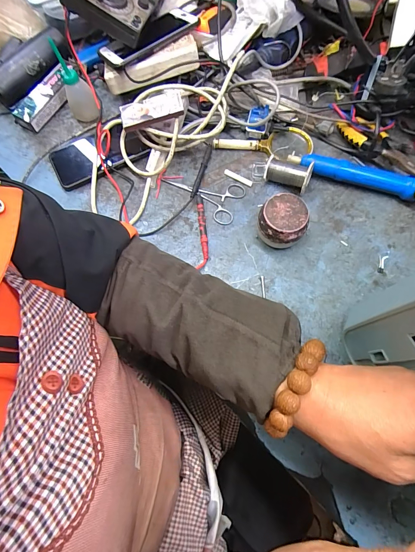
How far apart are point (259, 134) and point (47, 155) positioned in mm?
334

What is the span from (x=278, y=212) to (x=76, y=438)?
311mm

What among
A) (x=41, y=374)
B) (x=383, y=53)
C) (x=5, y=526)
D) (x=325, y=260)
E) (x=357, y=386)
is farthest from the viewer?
(x=383, y=53)

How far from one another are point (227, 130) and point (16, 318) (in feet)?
1.36

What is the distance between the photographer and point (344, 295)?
1.270 feet

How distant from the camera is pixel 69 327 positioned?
255 millimetres

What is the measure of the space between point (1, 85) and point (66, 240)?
15.27 inches

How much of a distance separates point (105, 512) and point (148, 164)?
42.0 centimetres

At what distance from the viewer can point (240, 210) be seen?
43.4 centimetres

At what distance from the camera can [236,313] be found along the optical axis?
10.57 inches

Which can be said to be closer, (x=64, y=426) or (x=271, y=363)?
(x=64, y=426)

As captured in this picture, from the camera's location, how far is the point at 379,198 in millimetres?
435

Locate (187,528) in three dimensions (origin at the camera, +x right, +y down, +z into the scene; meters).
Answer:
(-0.026, 0.331, 0.385)

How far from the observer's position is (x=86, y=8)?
0.39 metres

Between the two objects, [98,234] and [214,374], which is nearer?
[214,374]

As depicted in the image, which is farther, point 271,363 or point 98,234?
point 98,234

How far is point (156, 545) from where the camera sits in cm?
31.1

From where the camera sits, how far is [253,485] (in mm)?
462

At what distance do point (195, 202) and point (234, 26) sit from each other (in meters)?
0.32

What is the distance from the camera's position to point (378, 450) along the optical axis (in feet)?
0.67

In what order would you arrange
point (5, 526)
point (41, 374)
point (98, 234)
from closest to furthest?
1. point (5, 526)
2. point (41, 374)
3. point (98, 234)

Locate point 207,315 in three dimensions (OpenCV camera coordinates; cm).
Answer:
(0.0, 3.6, 27.1)

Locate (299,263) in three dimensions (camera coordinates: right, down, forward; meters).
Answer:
(0.126, -0.017, 0.403)
